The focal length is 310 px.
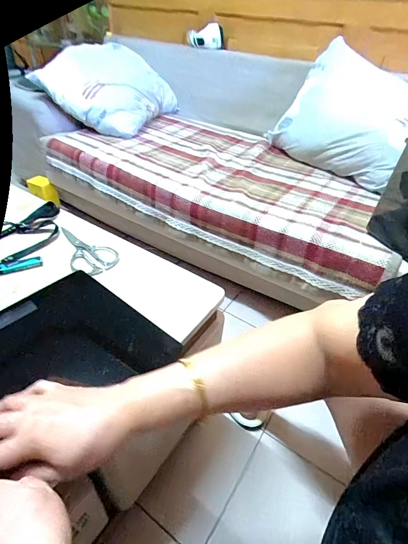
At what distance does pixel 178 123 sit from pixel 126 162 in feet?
2.160

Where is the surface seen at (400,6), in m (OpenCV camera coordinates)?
(0.771, -1.039, 1.230)

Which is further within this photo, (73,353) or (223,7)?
(223,7)

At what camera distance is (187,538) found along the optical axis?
64.0 cm

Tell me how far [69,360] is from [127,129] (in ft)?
4.250

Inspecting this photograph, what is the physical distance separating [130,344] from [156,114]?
1.490m

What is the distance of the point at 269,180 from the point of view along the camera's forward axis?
114.2 cm

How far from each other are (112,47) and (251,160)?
1.034 metres

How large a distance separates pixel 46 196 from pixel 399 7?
1694 millimetres

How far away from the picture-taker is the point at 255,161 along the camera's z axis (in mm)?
1294

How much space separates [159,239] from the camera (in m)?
1.261

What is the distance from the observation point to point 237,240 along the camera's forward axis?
0.978 meters

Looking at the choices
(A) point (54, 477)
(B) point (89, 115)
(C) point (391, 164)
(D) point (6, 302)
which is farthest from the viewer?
(B) point (89, 115)

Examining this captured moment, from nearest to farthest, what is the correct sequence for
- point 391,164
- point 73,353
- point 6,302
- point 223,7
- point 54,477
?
1. point 54,477
2. point 73,353
3. point 6,302
4. point 391,164
5. point 223,7

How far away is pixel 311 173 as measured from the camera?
1.221 m

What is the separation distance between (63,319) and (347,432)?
461 millimetres

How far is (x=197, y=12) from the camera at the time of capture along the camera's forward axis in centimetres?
181.6

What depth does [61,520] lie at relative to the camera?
0.223 meters

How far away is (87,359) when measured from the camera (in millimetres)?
430

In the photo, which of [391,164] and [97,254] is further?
[391,164]

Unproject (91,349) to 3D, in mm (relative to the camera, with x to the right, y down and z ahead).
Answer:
(-158, 108, 441)

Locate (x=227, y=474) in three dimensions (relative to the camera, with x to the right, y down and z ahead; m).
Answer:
(0.055, 0.477, 0.741)
